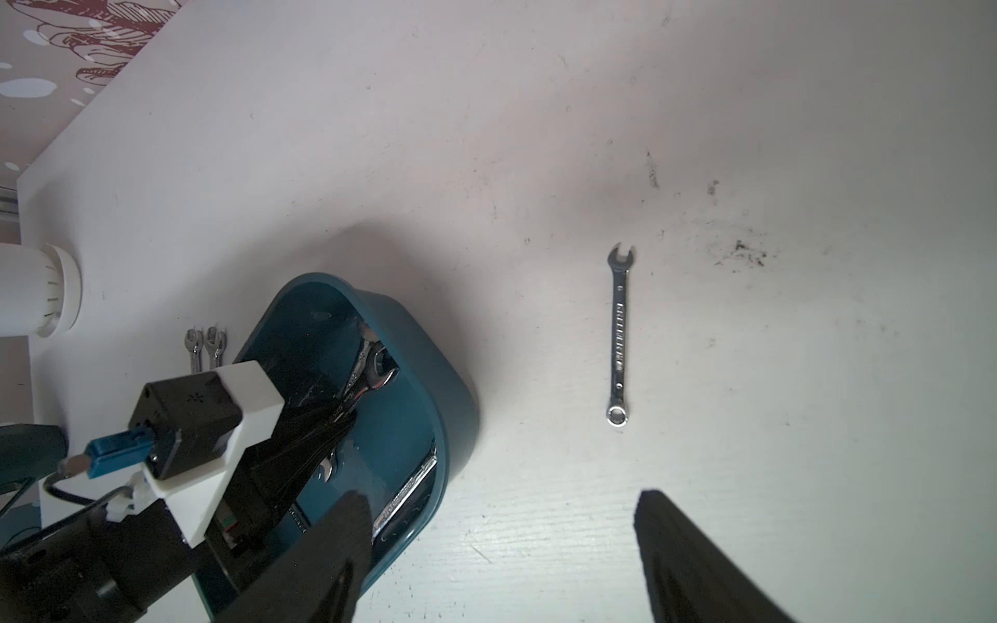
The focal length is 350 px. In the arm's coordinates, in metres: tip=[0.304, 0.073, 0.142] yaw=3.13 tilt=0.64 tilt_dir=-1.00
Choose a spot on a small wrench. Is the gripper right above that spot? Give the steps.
Small wrench: pixel (618, 409)
Where the gripper would land: (583, 407)
Error right in the picture ≈ 0.021 m
Error up in the picture ≈ 0.000 m
Picture right, in the arm's axes = (cos(yaw), sin(yaw)) = (cos(3.13), sin(3.13)) = (-1.000, 0.012)
Picture up, in the arm's axes = (-sin(yaw), cos(yaw)) = (-0.012, -1.000)
Move = error right × picture right + error up × picture up = 0.021 × (-1.000, 0.012) + 0.000 × (-0.012, -1.000) = (-0.021, 0.000) m
New position = tip + move = (0.304, 0.073) + (-0.021, 0.000) = (0.283, 0.073) m
Length of the move = √((-0.021)² + 0.000²) = 0.021 m
Lined up (within 0.02 m)? 0.021 ≥ 0.02, so no
